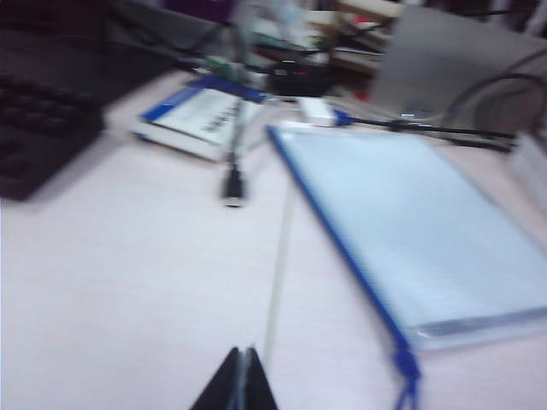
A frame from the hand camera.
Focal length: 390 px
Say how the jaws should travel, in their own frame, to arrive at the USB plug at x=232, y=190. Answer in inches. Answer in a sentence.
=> It's 1.5 inches left, 3.1 inches down and 10.0 inches forward in the gripper's frame.
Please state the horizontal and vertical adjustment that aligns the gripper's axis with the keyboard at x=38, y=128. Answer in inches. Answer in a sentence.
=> To line the gripper up with the keyboard at x=38, y=128 in its own frame, it should move 7.7 inches left and 0.9 inches down.
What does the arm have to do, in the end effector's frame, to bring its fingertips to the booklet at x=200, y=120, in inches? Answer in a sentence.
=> Measured from the fingertips in the gripper's own frame, the booklet at x=200, y=120 lies 3.3 inches left, 1.8 inches down and 14.0 inches forward.
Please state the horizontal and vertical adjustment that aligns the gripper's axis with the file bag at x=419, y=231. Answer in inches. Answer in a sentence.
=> To line the gripper up with the file bag at x=419, y=231 in its own frame, it should move 5.7 inches right and 5.1 inches down.
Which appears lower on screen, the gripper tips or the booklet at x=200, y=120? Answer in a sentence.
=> The gripper tips are lower in the frame.
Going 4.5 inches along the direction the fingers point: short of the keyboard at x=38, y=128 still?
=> Yes
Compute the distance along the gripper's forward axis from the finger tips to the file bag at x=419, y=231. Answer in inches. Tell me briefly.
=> Something like 10.4 inches.
